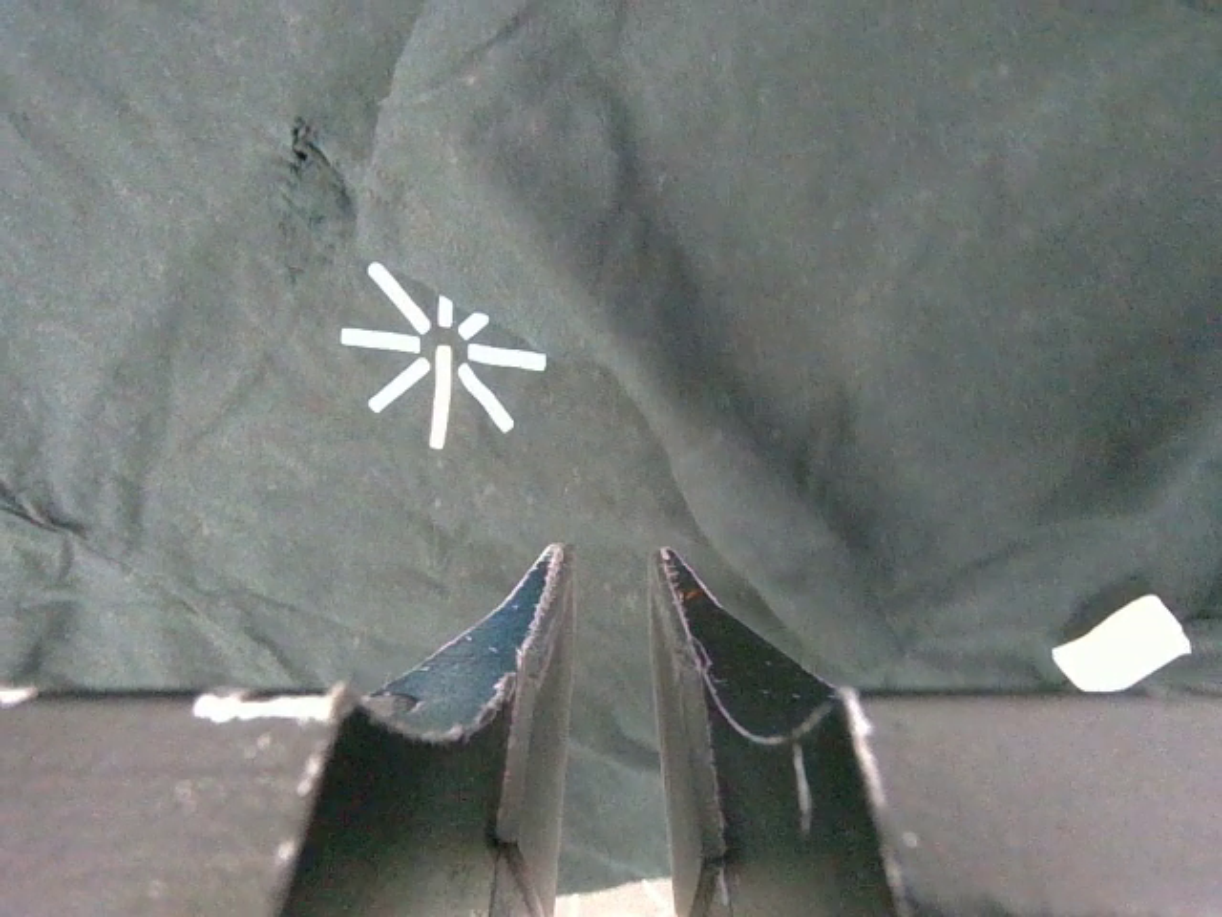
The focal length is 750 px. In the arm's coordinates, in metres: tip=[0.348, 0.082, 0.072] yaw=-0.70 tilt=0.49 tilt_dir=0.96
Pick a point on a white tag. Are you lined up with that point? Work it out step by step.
White tag: at (1121, 644)
Where the gripper would land: (623, 459)
Gap right in the picture: about 0.140 m
Gap up in the picture: about -0.052 m
Picture right, in the arm's axes = (cos(yaw), sin(yaw)) = (cos(-0.70), sin(-0.70)) = (0.765, -0.644)
Picture up, in the arm's axes = (-sin(yaw), cos(yaw)) = (0.644, 0.765)
Move = gap right * picture right + gap up * picture up = 0.140 * (0.765, -0.644) + (-0.052) * (0.644, 0.765) = (0.074, -0.130) m
Goal = tip + move = (0.348, 0.082) + (0.074, -0.130) = (0.422, -0.048) m
Distance to move = sqrt(0.074^2 + (-0.130)^2) = 0.150 m
Lined up (within 0.02 m)? 0.150 >= 0.02, so no
